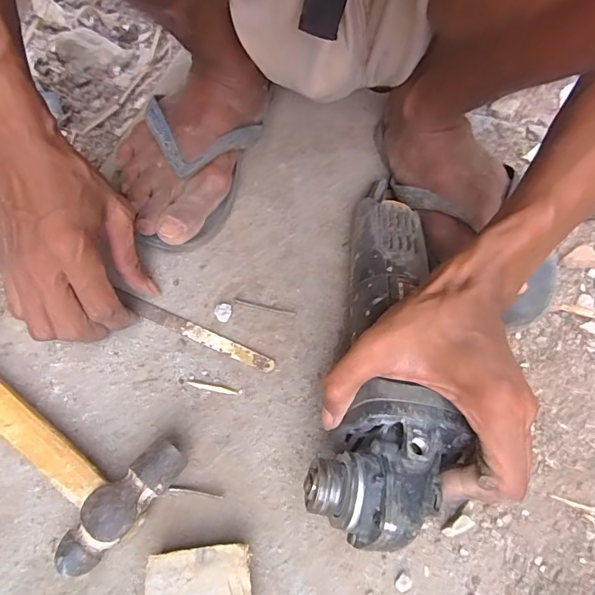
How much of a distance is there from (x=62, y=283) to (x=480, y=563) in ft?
1.050

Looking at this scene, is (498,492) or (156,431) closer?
(498,492)

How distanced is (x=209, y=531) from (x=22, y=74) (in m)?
0.306

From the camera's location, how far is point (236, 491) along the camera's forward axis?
0.289m

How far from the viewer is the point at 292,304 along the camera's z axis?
1.232 ft

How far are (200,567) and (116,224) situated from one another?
0.744 feet

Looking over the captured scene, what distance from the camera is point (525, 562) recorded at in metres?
0.291

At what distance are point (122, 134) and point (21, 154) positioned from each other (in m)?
0.208

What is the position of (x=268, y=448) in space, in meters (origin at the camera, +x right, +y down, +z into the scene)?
(-0.021, 0.104, 0.309)

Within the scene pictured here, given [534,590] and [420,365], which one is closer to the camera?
[420,365]

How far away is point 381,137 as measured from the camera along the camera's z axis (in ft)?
1.595

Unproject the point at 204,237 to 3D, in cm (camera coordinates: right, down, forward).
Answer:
(-8.1, -5.1, 39.7)

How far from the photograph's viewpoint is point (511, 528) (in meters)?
0.302

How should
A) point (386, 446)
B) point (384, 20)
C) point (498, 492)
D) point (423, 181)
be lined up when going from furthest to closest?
point (423, 181)
point (384, 20)
point (386, 446)
point (498, 492)

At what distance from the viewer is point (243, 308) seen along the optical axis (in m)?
0.369

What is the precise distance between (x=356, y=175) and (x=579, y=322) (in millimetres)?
236

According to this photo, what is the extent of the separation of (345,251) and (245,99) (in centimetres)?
16.1

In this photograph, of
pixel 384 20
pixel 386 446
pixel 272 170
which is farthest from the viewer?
pixel 272 170

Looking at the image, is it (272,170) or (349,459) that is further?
(272,170)

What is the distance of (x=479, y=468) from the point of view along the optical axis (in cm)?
23.7

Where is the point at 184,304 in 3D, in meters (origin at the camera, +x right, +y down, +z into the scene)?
(-0.091, 0.006, 0.362)

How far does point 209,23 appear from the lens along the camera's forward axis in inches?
12.97

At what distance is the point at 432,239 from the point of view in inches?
15.46
